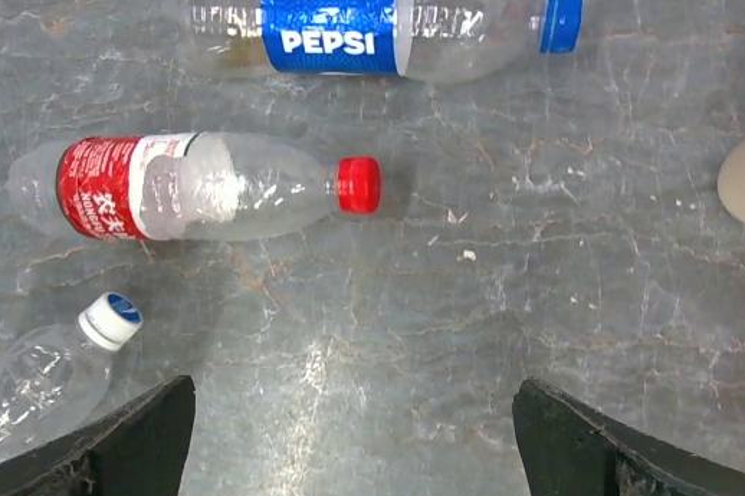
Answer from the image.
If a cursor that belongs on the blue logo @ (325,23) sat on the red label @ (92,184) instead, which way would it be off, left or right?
left

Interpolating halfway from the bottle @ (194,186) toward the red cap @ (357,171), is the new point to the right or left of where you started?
right

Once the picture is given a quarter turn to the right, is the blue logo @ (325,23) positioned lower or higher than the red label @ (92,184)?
lower

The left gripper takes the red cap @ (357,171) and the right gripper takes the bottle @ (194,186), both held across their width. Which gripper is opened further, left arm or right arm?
right arm

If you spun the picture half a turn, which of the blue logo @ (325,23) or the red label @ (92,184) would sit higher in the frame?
the red label

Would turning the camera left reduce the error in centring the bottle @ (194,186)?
yes

